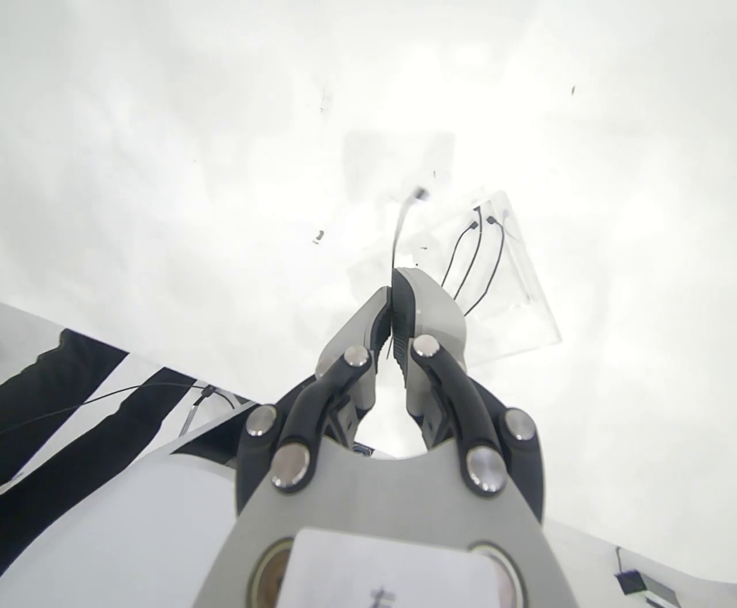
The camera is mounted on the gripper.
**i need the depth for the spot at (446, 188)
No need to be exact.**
I'd estimate 0.16 meters.

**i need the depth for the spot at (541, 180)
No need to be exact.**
I'd estimate 0.15 meters.

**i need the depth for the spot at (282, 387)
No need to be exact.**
I'd estimate 0.26 meters.

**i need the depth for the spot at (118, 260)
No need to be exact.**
I'd estimate 0.22 meters.

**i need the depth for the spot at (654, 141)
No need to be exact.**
I'd estimate 0.13 meters.

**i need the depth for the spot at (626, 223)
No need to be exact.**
I'd estimate 0.15 meters.

